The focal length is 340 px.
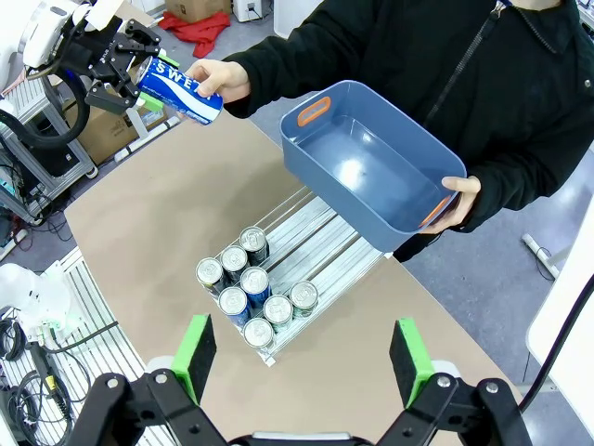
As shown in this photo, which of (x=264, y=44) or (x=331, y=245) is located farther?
(x=331, y=245)

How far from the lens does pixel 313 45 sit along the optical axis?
553 mm

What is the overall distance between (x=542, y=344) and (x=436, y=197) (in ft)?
1.765

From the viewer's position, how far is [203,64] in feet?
1.481

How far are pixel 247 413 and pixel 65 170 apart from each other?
1807 millimetres

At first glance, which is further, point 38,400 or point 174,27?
point 174,27

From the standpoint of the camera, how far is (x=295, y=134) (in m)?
0.574

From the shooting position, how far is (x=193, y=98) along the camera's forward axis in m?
0.424

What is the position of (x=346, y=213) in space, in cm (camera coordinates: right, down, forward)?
(8.2, -3.0, 53.4)

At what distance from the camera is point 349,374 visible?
0.653 meters

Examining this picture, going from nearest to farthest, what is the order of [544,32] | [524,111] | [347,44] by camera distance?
[544,32] → [524,111] → [347,44]

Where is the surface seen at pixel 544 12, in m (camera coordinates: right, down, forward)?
(0.407, -0.359, 0.345)

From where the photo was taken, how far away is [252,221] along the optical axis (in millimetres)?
794

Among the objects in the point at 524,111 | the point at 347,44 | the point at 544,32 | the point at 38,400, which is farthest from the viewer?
the point at 38,400

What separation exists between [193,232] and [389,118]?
1.679 feet

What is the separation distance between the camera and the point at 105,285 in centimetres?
72.2

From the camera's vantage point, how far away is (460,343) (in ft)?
2.216

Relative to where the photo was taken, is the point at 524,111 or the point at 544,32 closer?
the point at 544,32

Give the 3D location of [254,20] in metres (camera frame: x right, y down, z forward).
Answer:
(-0.357, -1.841, 2.506)

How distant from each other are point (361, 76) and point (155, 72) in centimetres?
43.0

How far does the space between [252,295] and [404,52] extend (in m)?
0.529

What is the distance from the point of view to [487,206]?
50.6 cm

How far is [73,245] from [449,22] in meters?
2.002
